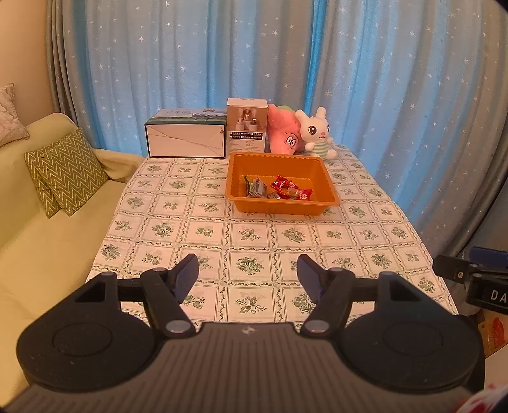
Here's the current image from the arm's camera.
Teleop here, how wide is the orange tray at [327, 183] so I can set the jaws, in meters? I'd put it at 0.275 m.
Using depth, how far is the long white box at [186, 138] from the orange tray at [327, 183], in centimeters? Around 46.9 cm.
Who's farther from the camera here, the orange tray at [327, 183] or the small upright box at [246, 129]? The small upright box is farther.
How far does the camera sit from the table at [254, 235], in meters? Maybe 0.531 m.
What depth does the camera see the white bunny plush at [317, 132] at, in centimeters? 74.8 cm from the camera.
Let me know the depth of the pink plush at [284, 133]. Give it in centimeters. It's 78.6 cm away.
